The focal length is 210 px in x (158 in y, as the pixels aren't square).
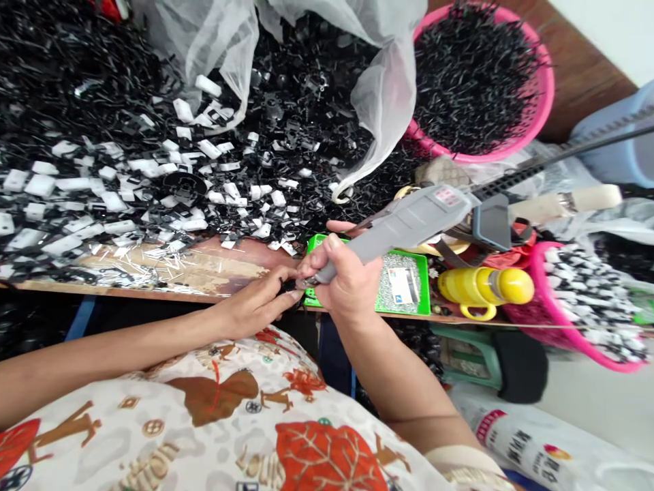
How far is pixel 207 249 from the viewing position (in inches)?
12.00

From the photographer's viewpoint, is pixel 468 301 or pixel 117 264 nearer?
pixel 117 264

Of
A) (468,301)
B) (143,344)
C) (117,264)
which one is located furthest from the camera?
(468,301)

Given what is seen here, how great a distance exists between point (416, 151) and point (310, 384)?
1.681 ft

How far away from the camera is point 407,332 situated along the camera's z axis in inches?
35.68

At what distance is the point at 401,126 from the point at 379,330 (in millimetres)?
372

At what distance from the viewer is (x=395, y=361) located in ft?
0.792

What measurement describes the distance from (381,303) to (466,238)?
212 mm

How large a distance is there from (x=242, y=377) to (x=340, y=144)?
471mm

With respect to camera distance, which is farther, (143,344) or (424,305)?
(424,305)

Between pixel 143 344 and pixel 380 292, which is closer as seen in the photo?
pixel 143 344

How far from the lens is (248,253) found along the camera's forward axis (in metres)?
0.332

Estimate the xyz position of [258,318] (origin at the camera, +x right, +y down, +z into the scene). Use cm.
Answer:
(-7.4, 10.3, 22.4)

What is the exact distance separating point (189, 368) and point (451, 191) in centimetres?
30.4

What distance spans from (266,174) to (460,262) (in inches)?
14.52

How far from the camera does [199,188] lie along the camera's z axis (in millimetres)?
273

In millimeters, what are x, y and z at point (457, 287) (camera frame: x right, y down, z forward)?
(255, 109, 459)

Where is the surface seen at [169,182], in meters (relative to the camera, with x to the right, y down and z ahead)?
(-0.200, -0.106, 0.250)

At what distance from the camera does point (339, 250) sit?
0.192 metres

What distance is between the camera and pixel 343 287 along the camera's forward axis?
19.6 cm

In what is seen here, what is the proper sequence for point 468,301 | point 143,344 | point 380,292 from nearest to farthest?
point 143,344
point 380,292
point 468,301

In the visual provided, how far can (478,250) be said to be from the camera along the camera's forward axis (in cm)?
46.5

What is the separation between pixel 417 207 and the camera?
17.7cm
